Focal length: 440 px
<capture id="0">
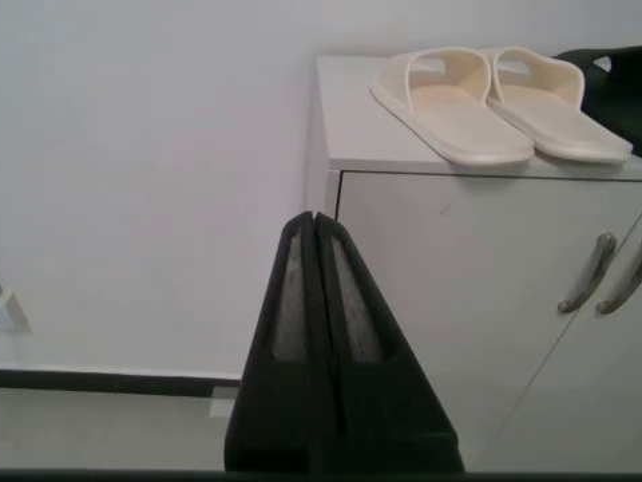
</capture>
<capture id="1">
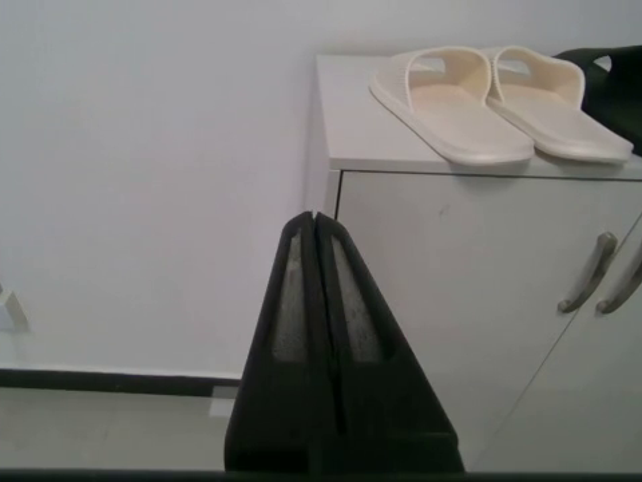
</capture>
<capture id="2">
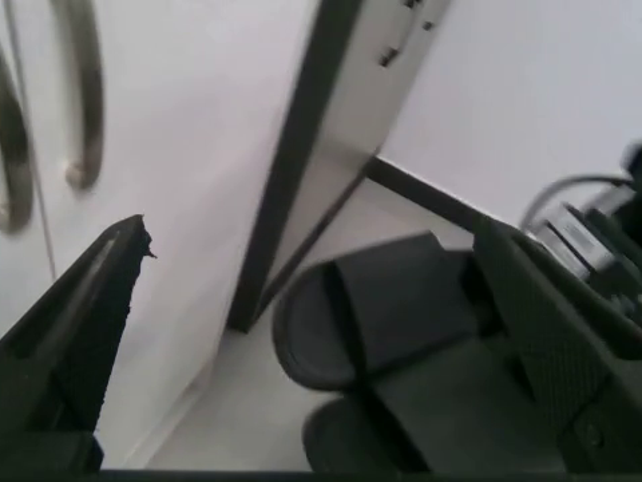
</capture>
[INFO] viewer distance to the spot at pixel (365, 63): 0.518 metres
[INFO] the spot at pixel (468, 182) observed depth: 1.042 metres
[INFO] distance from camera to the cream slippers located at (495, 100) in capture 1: 0.279 metres
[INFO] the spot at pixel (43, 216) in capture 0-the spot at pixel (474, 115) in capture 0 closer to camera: The spot at pixel (474, 115) in capture 0
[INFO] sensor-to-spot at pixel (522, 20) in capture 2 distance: 0.826 metres
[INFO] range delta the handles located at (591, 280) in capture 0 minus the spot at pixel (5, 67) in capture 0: -0.075 metres
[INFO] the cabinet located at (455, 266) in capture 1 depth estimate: 0.281 metres
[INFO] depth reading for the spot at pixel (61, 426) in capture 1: 0.605 metres
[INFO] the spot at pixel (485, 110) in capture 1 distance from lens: 0.267 metres
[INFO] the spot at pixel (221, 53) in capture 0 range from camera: 0.379 metres
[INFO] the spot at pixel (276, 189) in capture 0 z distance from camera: 0.459 metres
